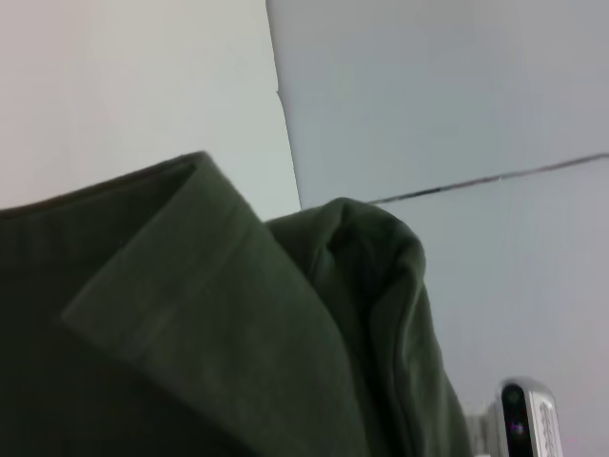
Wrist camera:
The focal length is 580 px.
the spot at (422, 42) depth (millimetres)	789
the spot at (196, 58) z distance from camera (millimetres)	547
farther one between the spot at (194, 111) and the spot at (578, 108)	spot at (578, 108)
